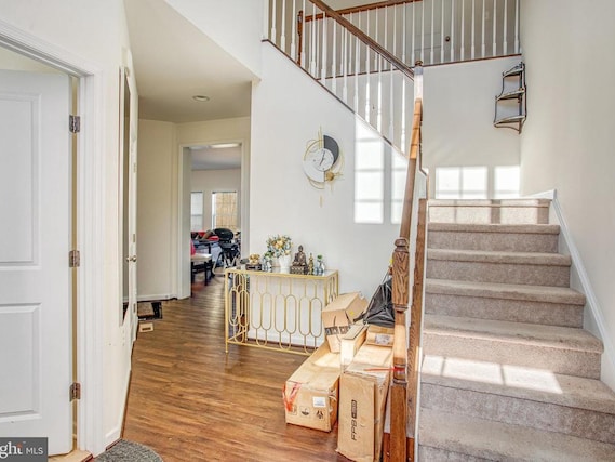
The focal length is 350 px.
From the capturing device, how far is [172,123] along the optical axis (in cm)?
542

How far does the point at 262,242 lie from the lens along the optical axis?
3.77 meters

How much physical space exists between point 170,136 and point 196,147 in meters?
0.41

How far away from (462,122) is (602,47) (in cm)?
211

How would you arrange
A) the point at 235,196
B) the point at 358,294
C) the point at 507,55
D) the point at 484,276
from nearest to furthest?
the point at 484,276 < the point at 358,294 < the point at 507,55 < the point at 235,196

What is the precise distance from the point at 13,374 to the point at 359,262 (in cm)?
260

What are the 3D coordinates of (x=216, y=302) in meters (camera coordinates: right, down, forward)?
(-1.37, 1.08, 5.33)

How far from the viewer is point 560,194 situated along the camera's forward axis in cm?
259

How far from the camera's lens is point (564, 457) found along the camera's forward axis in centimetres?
144

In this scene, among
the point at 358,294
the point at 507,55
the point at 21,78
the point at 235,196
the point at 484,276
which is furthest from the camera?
the point at 235,196

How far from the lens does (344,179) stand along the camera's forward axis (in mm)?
3439

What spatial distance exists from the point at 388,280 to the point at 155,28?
2649mm

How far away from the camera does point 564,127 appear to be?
2522mm

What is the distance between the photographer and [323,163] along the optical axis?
11.4 ft

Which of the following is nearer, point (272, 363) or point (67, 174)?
point (67, 174)

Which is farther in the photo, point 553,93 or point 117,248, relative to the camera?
point 553,93

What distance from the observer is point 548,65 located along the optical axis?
286 centimetres

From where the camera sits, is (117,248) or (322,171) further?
(322,171)

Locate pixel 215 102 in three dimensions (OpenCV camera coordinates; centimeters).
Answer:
(-116, -163, 446)

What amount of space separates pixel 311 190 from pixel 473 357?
218 centimetres

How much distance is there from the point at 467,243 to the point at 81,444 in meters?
2.76

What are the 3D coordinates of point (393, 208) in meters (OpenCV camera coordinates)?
(0.83, -0.22, 3.30)

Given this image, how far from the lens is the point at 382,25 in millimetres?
5153
